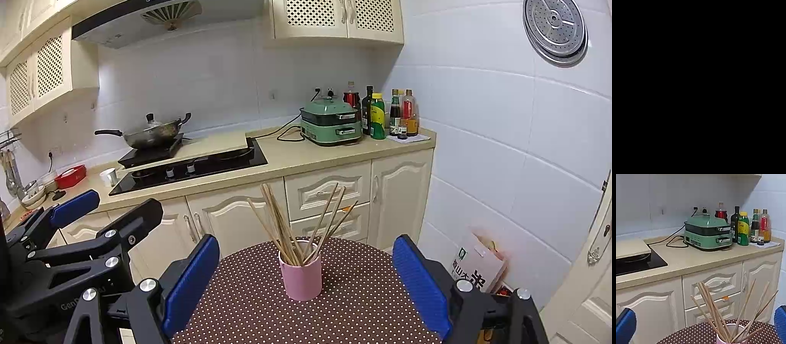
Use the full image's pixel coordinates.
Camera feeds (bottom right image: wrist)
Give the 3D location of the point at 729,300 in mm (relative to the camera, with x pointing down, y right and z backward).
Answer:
(262, 177, -1104)

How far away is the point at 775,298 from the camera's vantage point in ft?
4.499

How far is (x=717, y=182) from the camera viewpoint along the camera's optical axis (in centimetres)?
142.7

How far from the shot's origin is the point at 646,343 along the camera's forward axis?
0.899m

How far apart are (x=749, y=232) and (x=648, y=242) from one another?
2.398ft

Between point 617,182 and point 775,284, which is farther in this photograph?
point 775,284

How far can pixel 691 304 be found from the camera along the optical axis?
3.166 ft

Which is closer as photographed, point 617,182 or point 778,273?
point 617,182

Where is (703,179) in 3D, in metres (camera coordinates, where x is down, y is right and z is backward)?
(-0.652, 0.019, -1.365)

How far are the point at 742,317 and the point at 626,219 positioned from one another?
1110mm

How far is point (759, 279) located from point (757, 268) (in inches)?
3.86

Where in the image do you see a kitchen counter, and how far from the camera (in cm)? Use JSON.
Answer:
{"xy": [692, 265], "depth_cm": 89.8}

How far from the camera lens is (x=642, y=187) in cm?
116.8

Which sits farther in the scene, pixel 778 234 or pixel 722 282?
pixel 778 234

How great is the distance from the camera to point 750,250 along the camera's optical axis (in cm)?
111.9

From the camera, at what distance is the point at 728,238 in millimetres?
1102

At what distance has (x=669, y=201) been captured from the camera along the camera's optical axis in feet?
4.251

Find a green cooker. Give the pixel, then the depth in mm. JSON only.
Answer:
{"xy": [708, 234], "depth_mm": 1067}

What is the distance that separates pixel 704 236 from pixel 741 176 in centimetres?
74.0
